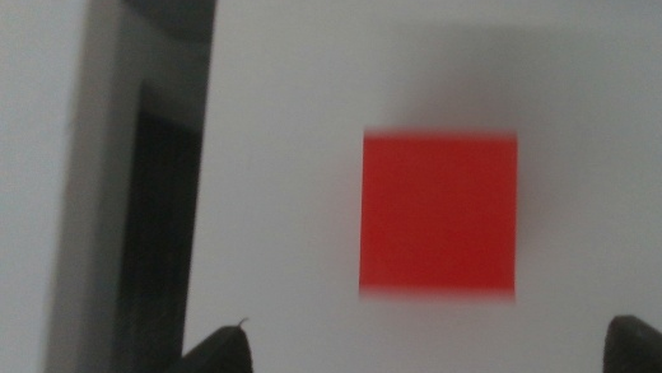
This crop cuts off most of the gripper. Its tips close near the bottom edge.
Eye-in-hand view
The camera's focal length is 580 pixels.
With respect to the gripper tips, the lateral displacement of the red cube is 0.007 m to the right.
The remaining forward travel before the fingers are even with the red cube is 0.077 m.
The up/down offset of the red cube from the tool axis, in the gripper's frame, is 0.019 m up.
